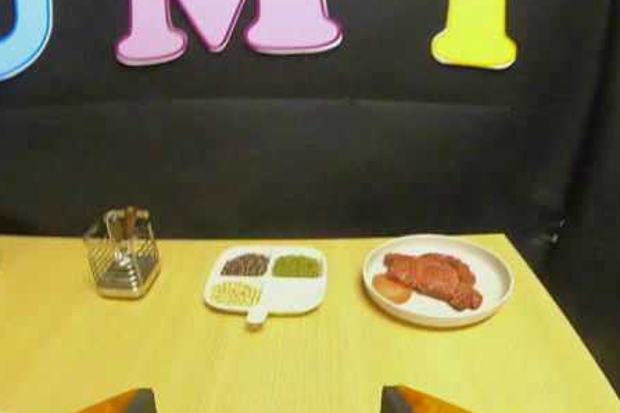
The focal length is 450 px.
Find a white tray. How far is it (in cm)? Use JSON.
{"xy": [289, 293], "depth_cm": 56.7}
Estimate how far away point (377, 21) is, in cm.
63.7
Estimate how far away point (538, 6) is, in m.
0.604
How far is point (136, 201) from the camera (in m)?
0.793
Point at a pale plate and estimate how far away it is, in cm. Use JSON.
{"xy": [423, 309], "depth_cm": 51.0}
